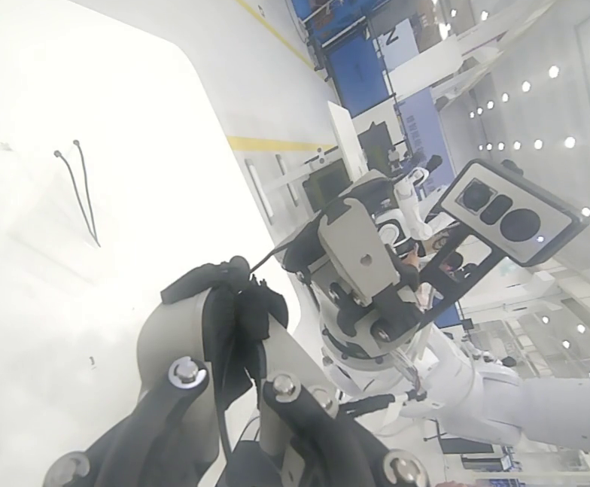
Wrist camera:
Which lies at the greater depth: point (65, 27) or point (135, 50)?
point (135, 50)
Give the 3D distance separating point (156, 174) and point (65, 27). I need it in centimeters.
19.1 cm
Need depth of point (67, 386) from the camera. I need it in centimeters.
24.4 cm
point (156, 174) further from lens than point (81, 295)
yes
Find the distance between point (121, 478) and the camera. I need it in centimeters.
5.6 cm
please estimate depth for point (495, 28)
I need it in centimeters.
608.2 cm
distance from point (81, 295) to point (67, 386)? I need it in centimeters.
8.7 cm
